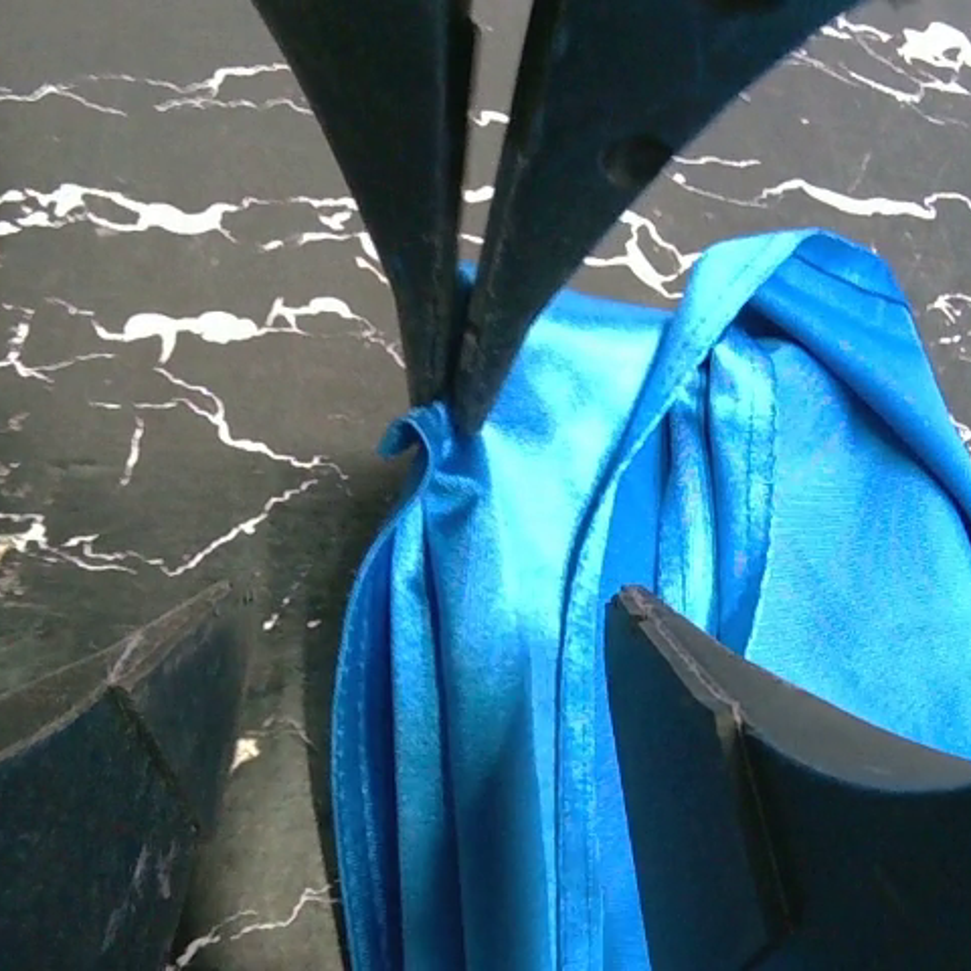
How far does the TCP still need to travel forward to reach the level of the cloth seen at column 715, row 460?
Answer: 5.0 cm
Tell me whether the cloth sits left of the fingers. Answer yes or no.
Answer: no
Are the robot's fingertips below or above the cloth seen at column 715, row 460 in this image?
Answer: below
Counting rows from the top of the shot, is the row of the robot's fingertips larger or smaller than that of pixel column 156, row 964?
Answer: smaller
